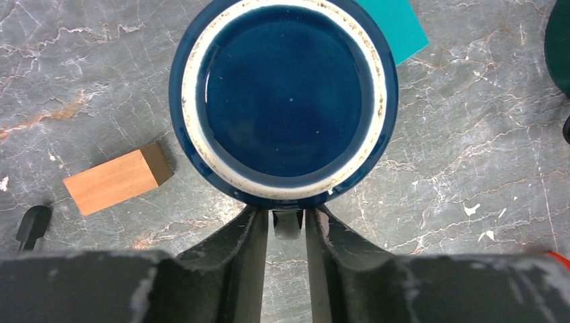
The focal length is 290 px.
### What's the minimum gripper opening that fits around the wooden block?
2.4 cm

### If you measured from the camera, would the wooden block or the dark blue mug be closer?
the dark blue mug

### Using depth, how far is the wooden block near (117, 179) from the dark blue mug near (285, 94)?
12.0 cm

